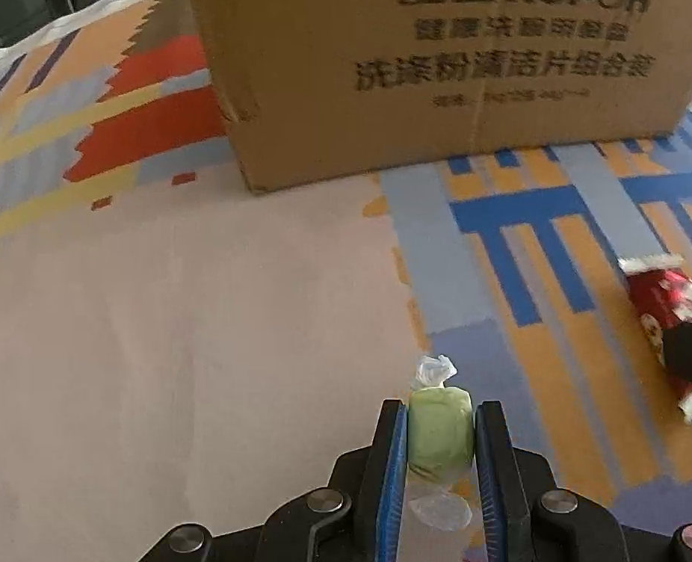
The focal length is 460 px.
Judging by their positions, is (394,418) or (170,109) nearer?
(394,418)

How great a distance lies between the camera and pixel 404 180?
20.1 cm

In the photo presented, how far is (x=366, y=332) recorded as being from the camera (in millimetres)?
162

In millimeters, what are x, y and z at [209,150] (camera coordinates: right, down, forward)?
(-74, -68, 230)

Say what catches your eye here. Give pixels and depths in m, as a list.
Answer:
- green candy (441, 438): 0.113 m
- patterned tablecloth (110, 352): 0.171 m
- cardboard box (462, 8): 0.136 m

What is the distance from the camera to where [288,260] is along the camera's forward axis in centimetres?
18.4

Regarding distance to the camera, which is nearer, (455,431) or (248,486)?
(455,431)

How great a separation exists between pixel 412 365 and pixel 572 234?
0.090 meters

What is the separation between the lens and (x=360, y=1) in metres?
0.131

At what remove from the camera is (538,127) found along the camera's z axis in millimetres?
191

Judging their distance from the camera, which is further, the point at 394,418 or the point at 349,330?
the point at 349,330

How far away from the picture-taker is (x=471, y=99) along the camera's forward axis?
173 mm

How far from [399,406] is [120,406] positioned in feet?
0.365

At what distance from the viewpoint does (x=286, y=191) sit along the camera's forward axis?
205 mm

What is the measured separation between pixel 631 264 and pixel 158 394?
187 millimetres

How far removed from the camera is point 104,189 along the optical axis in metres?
0.227

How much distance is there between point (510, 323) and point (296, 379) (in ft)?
0.257

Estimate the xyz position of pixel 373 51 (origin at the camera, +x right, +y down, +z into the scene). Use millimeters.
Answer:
(7, -81, 149)
